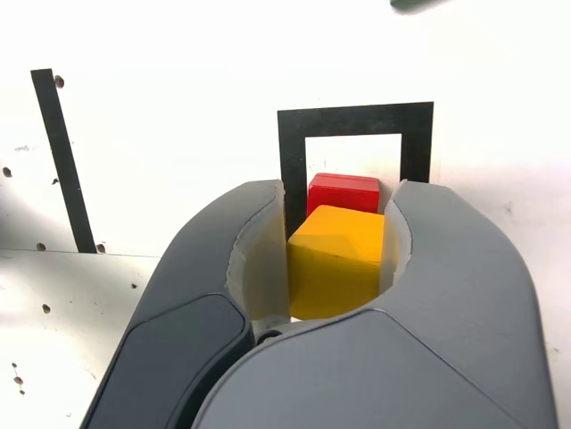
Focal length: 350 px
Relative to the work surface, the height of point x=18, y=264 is 0.0 cm.
